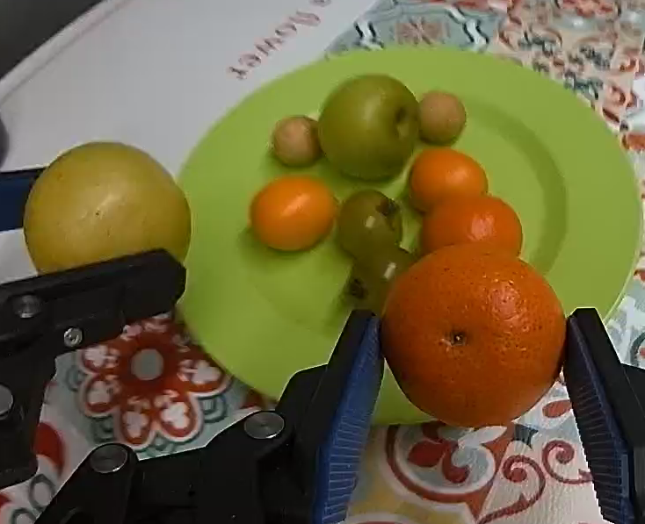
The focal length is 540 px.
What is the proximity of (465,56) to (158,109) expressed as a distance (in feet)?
0.67

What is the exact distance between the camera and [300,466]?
3.20 inches

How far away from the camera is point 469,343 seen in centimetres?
10.7

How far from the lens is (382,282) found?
0.20 metres

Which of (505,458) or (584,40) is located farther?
(584,40)

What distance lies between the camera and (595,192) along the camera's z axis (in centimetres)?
21.7

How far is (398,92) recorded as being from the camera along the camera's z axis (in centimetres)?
23.5

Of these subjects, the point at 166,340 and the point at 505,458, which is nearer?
the point at 505,458

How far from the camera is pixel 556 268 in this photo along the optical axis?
0.20 meters

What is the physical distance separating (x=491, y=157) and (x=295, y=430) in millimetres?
206

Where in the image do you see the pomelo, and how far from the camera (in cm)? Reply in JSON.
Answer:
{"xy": [107, 208], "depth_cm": 13.6}

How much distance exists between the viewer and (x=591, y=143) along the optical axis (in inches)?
9.11

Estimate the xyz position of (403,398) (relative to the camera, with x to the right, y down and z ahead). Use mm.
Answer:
(26, 47, 182)

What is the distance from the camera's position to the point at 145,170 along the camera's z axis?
0.15 m

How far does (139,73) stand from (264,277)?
23.5cm

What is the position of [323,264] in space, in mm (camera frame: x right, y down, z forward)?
(1, 1, 240)

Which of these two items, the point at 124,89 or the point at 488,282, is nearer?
the point at 488,282

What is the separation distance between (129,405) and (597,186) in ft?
0.76
